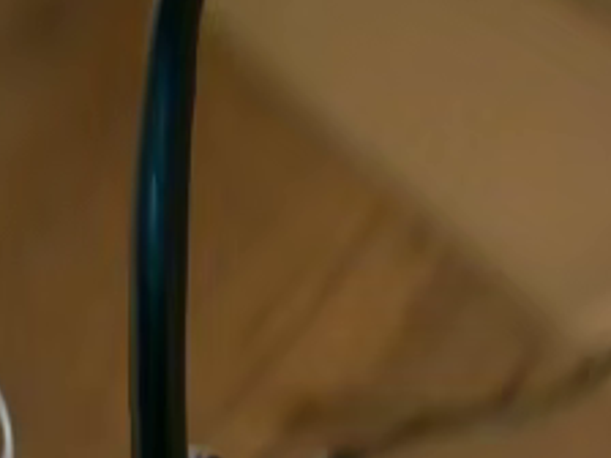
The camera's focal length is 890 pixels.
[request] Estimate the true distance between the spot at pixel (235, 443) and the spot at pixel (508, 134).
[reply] 17.7 centimeters
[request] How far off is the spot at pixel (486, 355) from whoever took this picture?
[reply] 43.5 centimeters
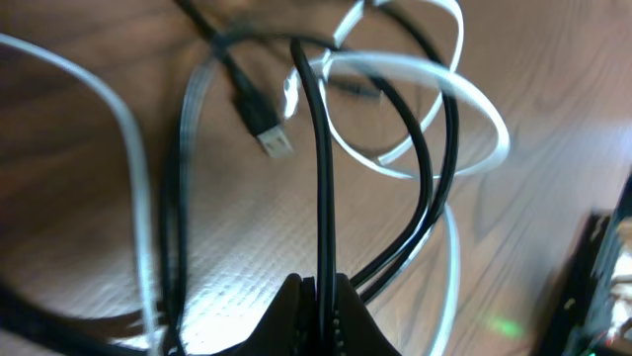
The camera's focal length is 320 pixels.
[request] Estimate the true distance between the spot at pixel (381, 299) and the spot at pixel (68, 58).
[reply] 20.1 centimeters
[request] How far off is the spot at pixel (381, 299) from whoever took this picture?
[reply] 20.6 centimeters
